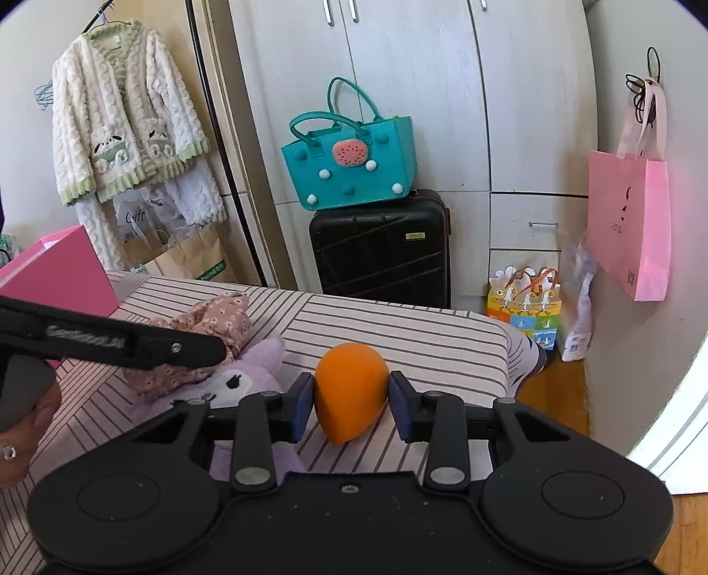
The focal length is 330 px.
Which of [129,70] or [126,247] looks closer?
[129,70]

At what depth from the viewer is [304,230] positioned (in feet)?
3.58

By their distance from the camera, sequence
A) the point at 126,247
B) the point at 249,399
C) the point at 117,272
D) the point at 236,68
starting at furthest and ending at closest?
the point at 126,247, the point at 236,68, the point at 117,272, the point at 249,399

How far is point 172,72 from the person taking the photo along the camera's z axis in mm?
809

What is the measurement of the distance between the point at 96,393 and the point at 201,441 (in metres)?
0.22

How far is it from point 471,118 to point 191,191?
1014mm

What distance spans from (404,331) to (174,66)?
4.082 ft

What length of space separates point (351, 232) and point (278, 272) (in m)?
0.68

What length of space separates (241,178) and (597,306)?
4.260ft

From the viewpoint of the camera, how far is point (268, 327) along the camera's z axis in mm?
243

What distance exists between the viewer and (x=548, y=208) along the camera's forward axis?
32.23 inches

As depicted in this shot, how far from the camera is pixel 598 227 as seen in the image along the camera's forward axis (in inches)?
23.14

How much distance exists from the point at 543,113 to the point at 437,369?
0.88m

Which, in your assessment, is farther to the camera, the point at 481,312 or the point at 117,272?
the point at 481,312

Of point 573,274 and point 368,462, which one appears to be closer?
point 368,462

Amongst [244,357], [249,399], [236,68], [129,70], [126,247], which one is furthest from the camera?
[126,247]

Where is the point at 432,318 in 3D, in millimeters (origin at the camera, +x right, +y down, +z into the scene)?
(57, 7, 223)

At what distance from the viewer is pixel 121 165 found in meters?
0.78

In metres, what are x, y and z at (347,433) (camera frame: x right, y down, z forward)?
(-0.001, 0.055, 0.138)

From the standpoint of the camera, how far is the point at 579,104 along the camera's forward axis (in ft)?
1.99

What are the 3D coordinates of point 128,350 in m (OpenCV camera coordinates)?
(-0.096, 0.018, 0.120)

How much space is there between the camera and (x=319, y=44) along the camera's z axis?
710 mm

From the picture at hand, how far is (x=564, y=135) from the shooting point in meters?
0.68
